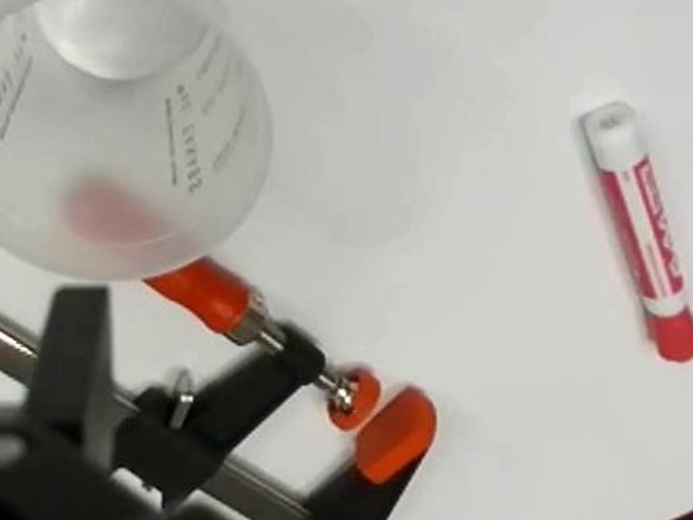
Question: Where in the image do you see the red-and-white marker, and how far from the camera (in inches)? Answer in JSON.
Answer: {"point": [645, 230], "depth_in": 19.0}

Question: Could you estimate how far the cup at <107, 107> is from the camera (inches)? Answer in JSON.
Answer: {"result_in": 17.1}

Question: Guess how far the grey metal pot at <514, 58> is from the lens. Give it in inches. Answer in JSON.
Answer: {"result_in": null}

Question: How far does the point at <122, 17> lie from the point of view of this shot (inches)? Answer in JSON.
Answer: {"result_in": 16.6}

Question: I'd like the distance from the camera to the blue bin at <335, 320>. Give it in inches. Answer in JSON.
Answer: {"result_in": null}

